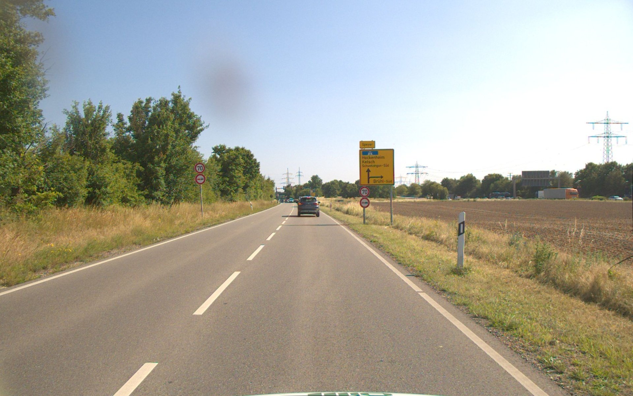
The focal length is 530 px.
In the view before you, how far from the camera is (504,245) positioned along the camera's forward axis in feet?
49.1

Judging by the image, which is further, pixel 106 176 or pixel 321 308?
pixel 106 176

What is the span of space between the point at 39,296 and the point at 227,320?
3.54 meters

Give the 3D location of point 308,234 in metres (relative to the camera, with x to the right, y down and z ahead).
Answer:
(-0.55, 1.54, 21.71)

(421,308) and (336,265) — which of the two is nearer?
(421,308)

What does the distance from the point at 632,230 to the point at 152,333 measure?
22.9 metres

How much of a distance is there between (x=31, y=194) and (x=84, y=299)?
1438 centimetres

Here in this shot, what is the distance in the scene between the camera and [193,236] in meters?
20.6

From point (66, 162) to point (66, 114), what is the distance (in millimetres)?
4713

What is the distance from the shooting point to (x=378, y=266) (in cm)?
1183

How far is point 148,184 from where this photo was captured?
33.4 metres

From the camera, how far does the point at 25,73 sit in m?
11.8

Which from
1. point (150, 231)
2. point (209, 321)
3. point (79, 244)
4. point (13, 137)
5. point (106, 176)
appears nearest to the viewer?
point (209, 321)

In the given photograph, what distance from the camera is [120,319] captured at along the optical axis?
6.67m

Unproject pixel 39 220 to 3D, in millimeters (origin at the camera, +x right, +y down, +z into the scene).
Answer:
(-9339, 827, 17634)

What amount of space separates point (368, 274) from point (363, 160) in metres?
20.6

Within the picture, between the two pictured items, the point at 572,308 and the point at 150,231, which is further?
the point at 150,231

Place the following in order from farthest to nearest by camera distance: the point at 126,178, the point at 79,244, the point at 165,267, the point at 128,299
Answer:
the point at 126,178, the point at 79,244, the point at 165,267, the point at 128,299

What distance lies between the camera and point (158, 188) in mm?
32467

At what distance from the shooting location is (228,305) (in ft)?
24.5

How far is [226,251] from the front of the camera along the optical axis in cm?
1501

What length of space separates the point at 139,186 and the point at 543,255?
26552mm

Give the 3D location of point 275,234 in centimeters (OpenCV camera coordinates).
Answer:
(-186, 154, 2170)
